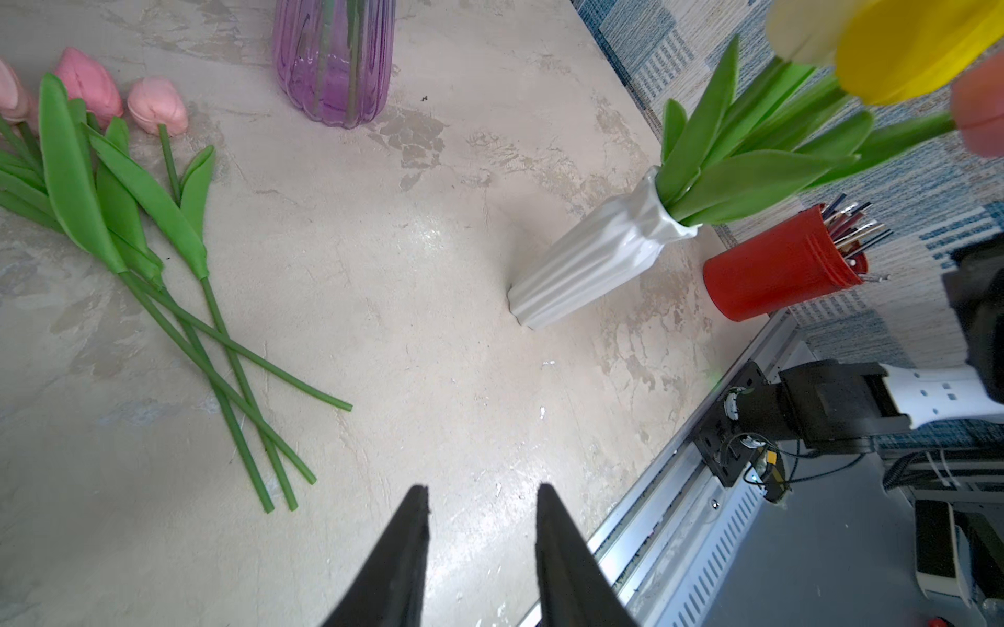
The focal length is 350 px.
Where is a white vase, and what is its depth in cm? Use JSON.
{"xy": [612, 246], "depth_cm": 25.5}
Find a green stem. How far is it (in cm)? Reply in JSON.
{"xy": [175, 310], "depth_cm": 24.0}
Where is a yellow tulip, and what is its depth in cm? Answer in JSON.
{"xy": [897, 66], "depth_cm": 11.5}
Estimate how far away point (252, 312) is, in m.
0.268
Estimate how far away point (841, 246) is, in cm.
48.0
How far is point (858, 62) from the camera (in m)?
0.122
